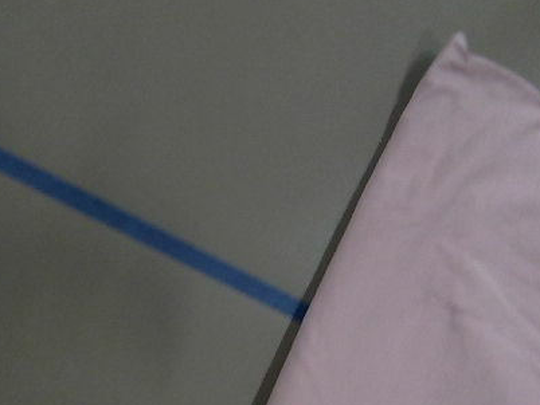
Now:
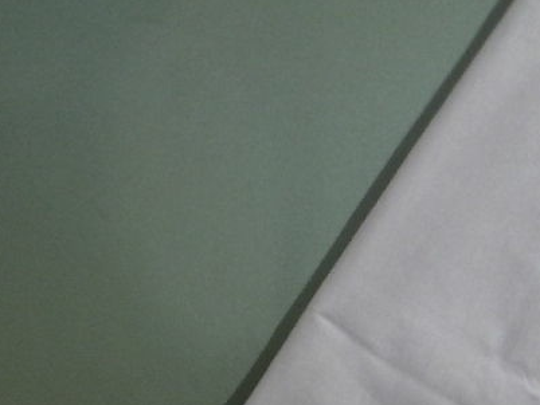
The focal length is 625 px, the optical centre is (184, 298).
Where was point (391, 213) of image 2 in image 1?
out of view
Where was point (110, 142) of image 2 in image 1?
out of view
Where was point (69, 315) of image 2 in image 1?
out of view
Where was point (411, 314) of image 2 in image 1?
out of view
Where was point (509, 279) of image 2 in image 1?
out of view
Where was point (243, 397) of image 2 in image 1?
out of view
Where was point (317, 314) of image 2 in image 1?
out of view
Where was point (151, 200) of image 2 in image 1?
out of view
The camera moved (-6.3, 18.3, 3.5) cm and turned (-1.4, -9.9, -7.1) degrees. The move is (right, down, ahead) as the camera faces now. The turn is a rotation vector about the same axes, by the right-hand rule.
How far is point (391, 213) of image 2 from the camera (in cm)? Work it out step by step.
Match in image 1: out of view, so can't triangulate
Depth by eye ≈ 19.9 cm
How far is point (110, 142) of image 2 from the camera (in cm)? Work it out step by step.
Match in image 1: out of view, so can't triangulate
Depth by eye ≈ 19.7 cm
